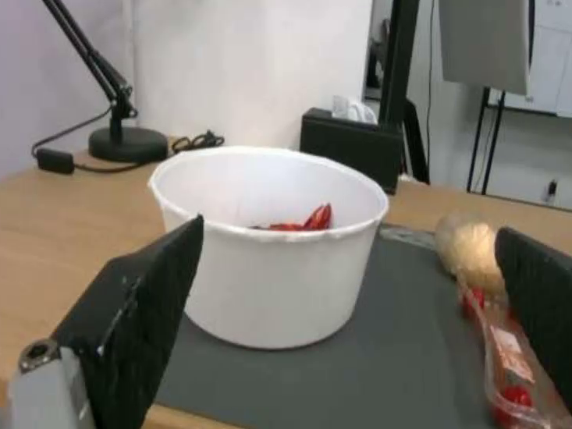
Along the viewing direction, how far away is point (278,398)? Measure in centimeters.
Around 31.2 centimeters
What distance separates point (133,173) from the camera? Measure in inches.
Around 27.8 inches
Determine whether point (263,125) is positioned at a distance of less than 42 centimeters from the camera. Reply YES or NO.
NO
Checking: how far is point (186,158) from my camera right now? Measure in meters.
Around 0.431 meters
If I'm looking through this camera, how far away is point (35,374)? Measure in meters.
Around 0.074 meters
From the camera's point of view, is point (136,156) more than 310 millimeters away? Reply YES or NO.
YES
